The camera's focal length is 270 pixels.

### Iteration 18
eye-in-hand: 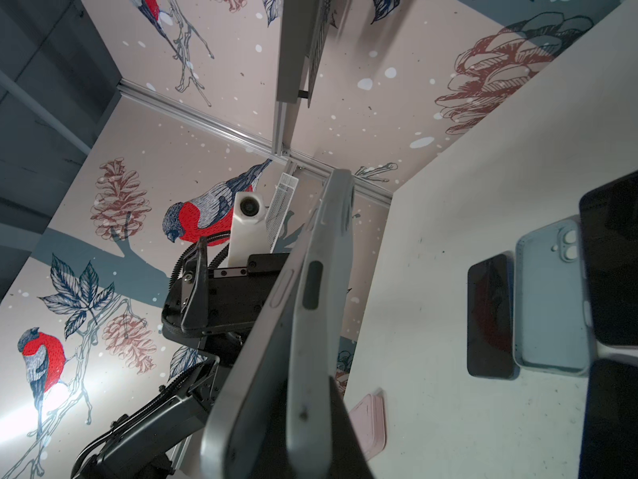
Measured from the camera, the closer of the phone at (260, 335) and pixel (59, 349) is the phone at (260, 335).
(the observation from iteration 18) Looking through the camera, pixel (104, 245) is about 75 cm away.
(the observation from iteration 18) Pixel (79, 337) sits 70 cm from the camera.

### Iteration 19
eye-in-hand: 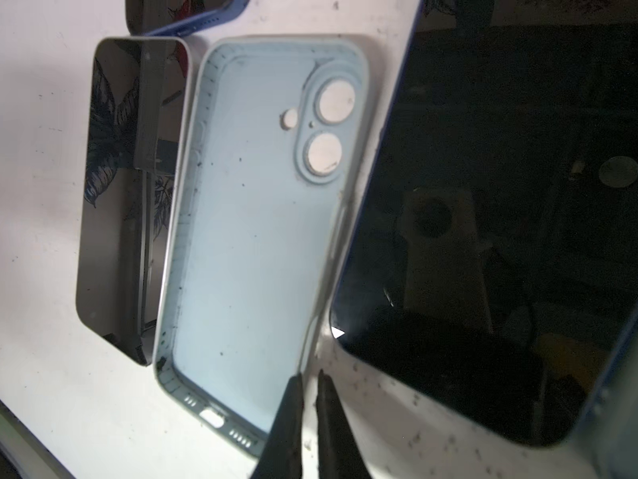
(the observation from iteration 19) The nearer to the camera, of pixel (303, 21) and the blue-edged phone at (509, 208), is the blue-edged phone at (509, 208).
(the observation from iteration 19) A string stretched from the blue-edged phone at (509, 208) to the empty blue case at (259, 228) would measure 8 cm.
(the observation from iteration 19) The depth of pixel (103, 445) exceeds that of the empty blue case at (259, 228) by 5 cm.
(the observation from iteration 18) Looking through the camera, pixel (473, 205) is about 49 cm away.
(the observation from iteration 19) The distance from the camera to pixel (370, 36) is 9 cm.
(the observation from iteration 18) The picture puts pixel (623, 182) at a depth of 27 cm.
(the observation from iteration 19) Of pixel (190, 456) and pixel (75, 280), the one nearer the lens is pixel (190, 456).
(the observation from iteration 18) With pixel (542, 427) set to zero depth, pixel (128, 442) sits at 7 cm.
